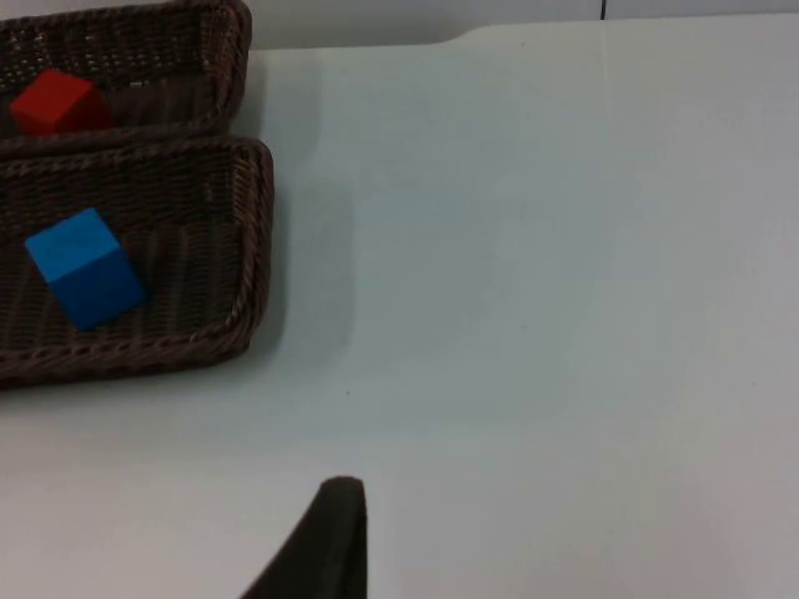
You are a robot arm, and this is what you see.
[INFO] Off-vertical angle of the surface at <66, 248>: 89°
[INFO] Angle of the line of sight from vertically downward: 42°
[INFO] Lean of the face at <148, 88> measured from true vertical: 88°
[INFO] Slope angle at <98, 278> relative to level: 90°
